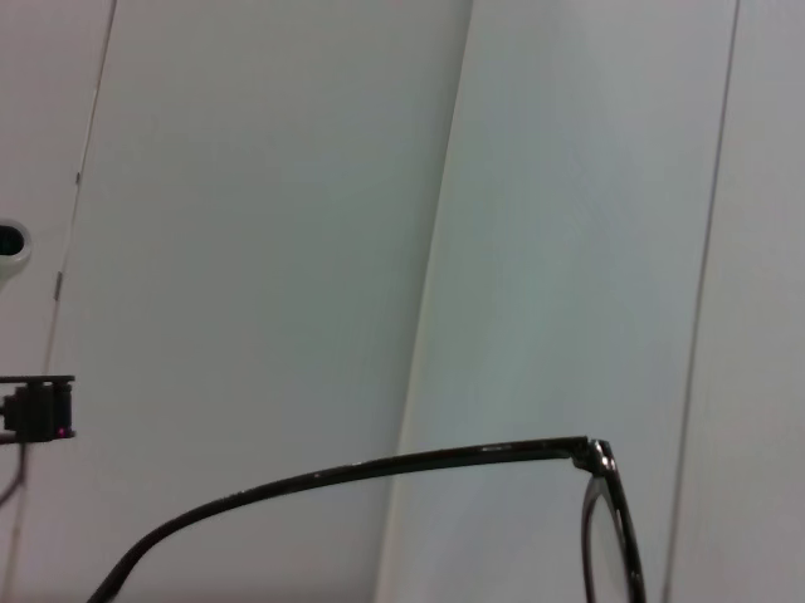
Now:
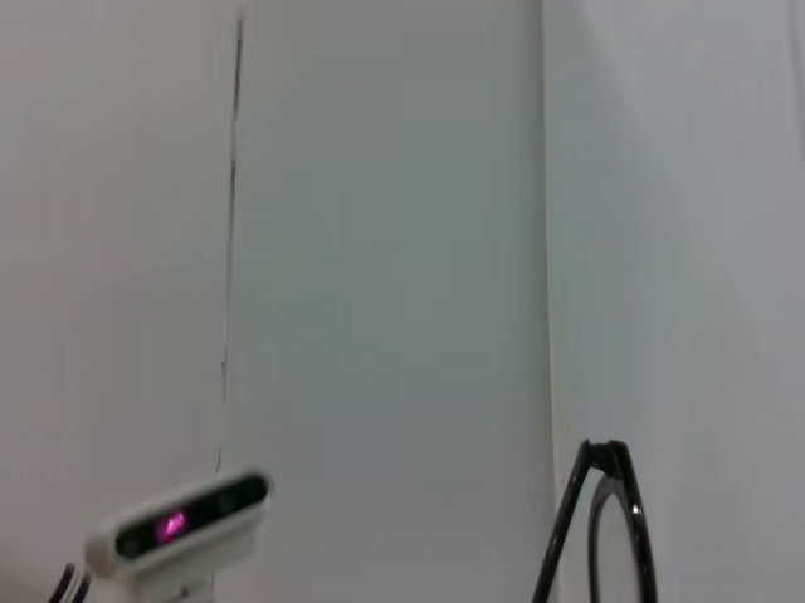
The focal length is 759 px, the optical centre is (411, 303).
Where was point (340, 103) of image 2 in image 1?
out of view
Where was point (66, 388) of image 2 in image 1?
out of view
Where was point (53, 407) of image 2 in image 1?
out of view
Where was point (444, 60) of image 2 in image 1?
out of view
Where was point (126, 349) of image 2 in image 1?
out of view
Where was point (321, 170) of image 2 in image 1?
out of view
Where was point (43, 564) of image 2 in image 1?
out of view
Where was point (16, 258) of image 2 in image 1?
out of view
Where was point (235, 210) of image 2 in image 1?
out of view
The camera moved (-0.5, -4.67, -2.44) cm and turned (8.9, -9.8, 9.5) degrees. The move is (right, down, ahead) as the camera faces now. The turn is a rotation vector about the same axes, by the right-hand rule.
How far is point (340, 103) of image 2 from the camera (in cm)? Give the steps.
In image 1: out of view, so can't triangulate
Estimated depth ≈ 78.8 cm
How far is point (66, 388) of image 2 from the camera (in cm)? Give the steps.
In image 1: out of view, so can't triangulate
Estimated depth ≈ 72.7 cm
